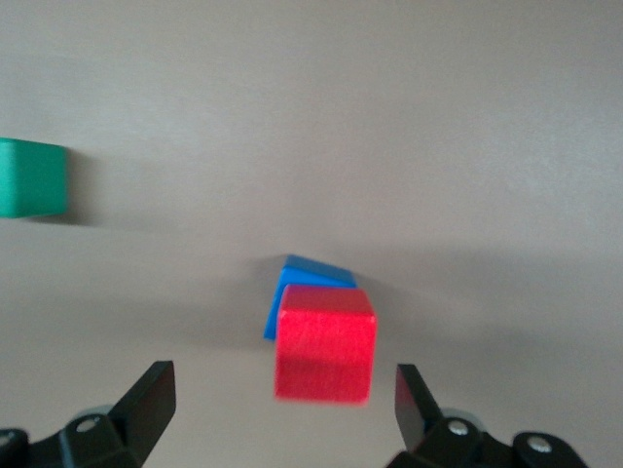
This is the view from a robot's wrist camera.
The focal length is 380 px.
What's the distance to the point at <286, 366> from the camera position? 17.5 centimeters.
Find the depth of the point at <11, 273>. 28.3 centimeters.
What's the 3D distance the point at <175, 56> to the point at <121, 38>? 4.0 centimeters.
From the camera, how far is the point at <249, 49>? 26.1 centimeters.
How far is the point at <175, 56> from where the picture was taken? 26.3 centimeters.
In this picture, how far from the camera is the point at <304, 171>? 27.0 centimeters.
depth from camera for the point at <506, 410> 28.9 centimeters.
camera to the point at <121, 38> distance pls 26.2 centimeters.
